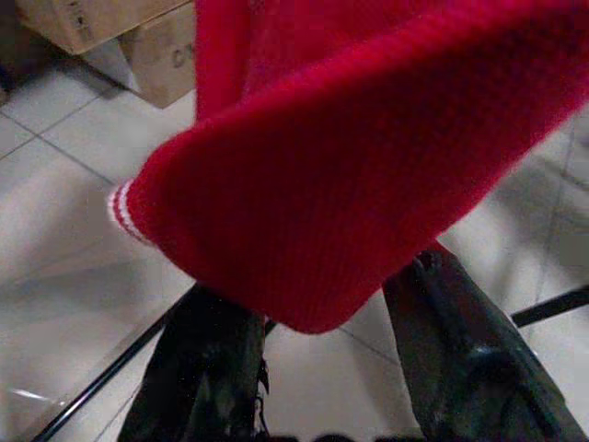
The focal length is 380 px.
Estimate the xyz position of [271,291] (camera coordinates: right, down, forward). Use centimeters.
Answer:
(-0.4, 1.2, 6.3)

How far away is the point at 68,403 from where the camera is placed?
23.39 inches

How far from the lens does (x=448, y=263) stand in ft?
0.226

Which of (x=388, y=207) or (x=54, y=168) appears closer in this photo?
(x=388, y=207)

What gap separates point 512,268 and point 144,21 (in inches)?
37.14

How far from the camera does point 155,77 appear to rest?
3.000 feet

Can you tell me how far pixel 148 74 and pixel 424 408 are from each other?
980mm

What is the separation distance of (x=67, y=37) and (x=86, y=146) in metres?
0.238

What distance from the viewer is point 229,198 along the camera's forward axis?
55 millimetres

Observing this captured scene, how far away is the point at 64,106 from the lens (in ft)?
2.954

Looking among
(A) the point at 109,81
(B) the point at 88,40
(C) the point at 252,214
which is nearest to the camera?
(C) the point at 252,214

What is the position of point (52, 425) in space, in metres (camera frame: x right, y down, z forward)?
(-0.373, 0.315, 0.575)

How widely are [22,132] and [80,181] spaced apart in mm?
203

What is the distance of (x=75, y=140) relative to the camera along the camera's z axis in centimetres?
85.9

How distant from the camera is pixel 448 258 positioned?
70 millimetres

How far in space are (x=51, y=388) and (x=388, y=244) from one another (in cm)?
72.9

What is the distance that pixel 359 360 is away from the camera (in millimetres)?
662

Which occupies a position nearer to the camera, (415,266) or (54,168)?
(415,266)

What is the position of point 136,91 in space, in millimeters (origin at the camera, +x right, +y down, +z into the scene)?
(-411, -331, 965)

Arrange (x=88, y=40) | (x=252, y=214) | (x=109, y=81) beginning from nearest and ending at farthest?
(x=252, y=214)
(x=88, y=40)
(x=109, y=81)

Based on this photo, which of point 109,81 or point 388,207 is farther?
point 109,81

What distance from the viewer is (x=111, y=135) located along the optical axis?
34.45 inches

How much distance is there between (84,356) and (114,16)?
2.057ft
